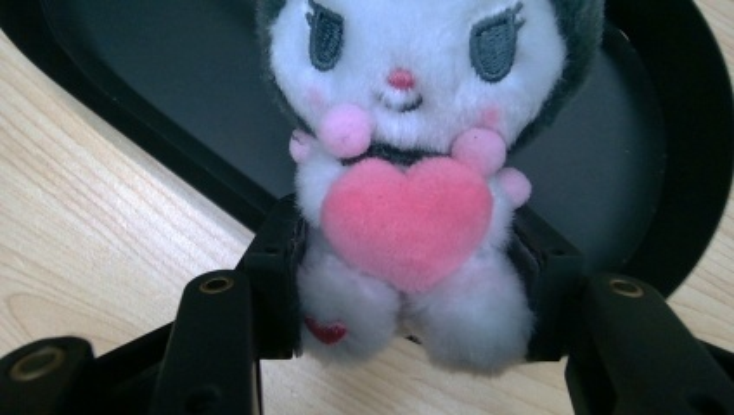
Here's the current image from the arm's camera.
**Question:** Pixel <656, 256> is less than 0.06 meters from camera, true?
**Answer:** no

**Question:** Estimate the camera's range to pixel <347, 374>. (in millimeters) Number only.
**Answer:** 156

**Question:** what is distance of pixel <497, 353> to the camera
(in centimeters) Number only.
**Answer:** 6.8

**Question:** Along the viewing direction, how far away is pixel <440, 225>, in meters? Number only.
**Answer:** 0.064

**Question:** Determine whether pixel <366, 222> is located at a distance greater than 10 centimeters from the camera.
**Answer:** no

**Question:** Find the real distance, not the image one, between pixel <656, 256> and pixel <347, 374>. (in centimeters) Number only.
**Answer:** 12.9

